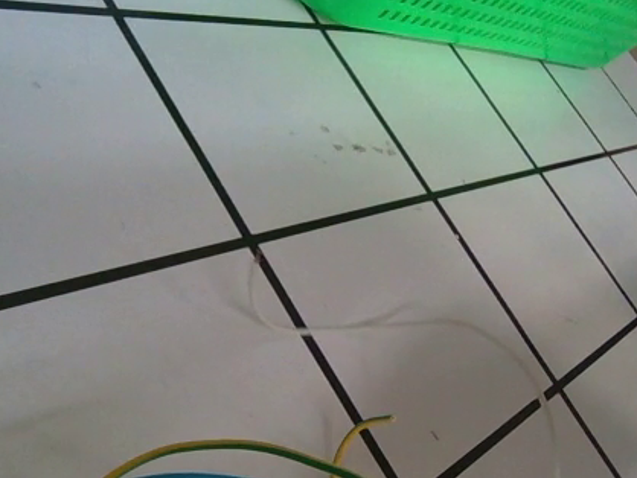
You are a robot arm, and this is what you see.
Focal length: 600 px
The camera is 155 millimeters above the work surface.
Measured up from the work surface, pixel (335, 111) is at 0 millimeters.
